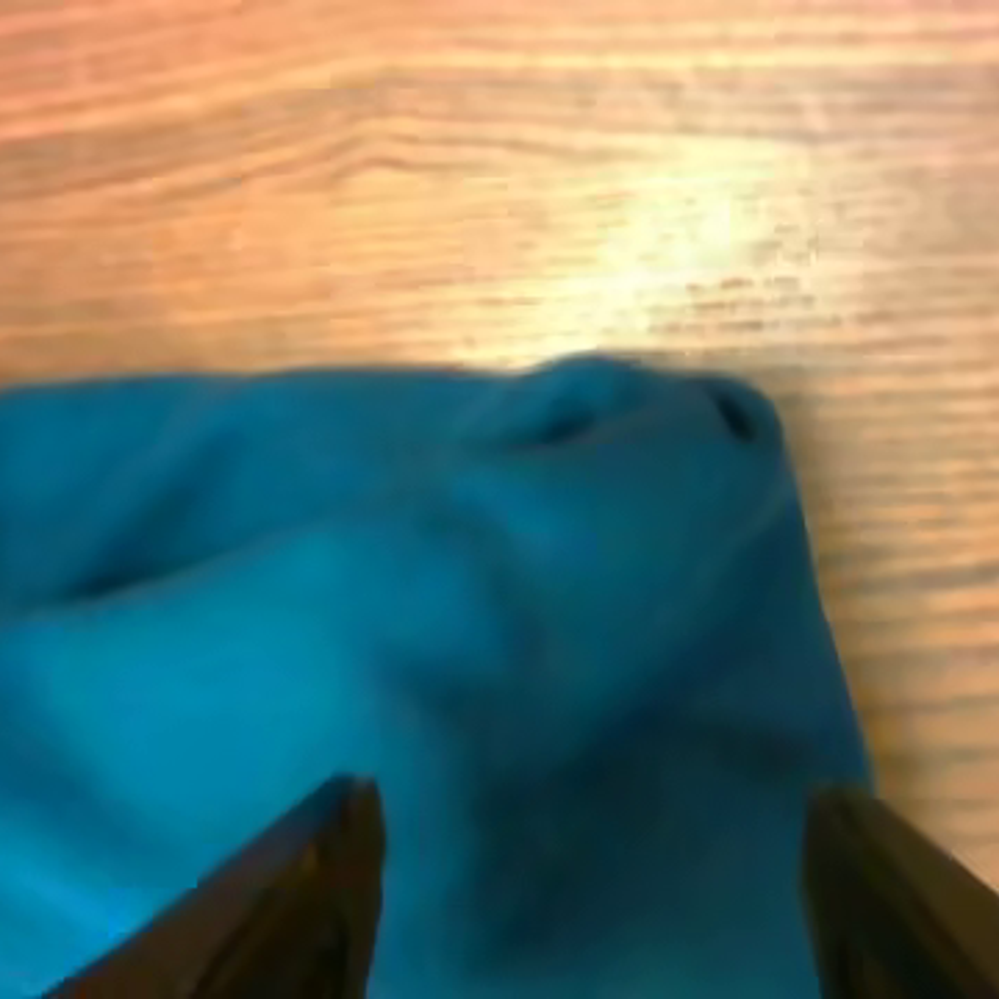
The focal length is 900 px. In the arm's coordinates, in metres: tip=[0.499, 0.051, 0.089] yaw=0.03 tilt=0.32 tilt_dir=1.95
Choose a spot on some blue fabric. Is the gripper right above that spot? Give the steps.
Blue fabric: pixel (212, 592)
Going straight down, the gripper lands at: (627, 663)
Offset right in the picture ≈ -0.068 m
Offset up in the picture ≈ 0.012 m
Picture right, in the arm's axes = (cos(yaw), sin(yaw)) = (cos(0.03), sin(0.03)) = (1.000, 0.030)
Picture up, in the arm's axes = (-sin(yaw), cos(yaw)) = (-0.030, 1.000)
Move = offset right × picture right + offset up × picture up = -0.068 × (1.000, 0.030) + 0.012 × (-0.030, 1.000) = (-0.068, 0.010) m
Goal = tip + move = (0.499, 0.051) + (-0.068, 0.010) = (0.431, 0.061) m
Distance to move = √((-0.068)² + 0.010²) = 0.069 m
Lined up (within 0.02 m)? 0.069 ≥ 0.02, so no
